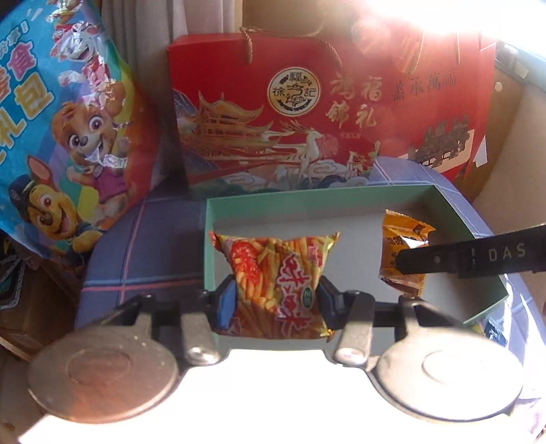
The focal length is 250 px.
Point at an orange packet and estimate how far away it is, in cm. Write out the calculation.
Location: (275, 273)
Opposite edges: (273, 338), (274, 238)
Apparent size = √((274 − 273)² + (338 − 238)²) = 100 px
True size ≈ 5.8 cm
Distance from the camera = focal length × true size ÷ apparent size = 250 × 5.8 ÷ 100 = 14.5 cm
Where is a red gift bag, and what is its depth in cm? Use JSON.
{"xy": [304, 116], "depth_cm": 33.6}
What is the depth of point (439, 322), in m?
0.073
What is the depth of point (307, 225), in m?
0.377
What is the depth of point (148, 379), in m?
0.045
